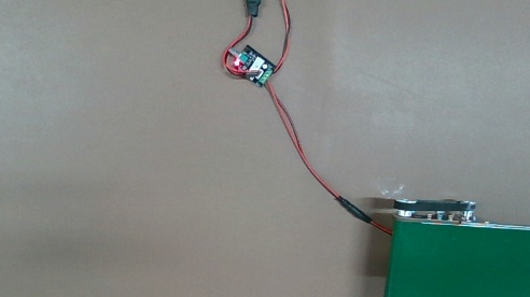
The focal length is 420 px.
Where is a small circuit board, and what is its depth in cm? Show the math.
Position in the image: (261, 69)
Endpoints: (239, 55), (268, 77)
Span in the image = sqrt((268 - 239)^2 + (77 - 55)^2) = 36 px
True span: about 4.8 cm
Depth = focal length * true span / span in the image = 420 * 4.8 / 36 = 56.0 cm
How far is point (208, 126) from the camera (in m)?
0.579
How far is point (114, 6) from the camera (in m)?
0.550
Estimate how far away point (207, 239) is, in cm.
60.5
